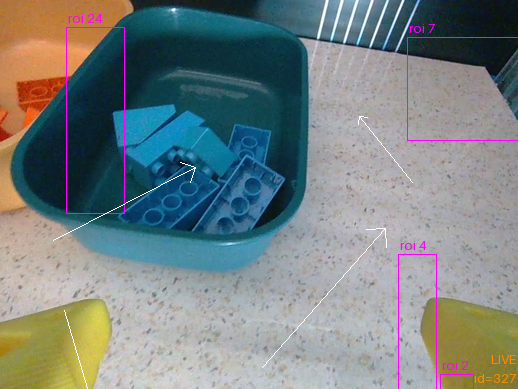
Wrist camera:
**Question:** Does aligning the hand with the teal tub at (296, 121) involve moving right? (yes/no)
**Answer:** Yes

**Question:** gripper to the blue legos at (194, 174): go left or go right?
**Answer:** left

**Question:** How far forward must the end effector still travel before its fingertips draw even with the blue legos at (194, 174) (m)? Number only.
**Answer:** 0.147

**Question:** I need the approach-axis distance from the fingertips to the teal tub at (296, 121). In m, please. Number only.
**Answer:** 0.169

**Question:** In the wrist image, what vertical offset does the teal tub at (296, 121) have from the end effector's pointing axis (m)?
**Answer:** up by 0.018

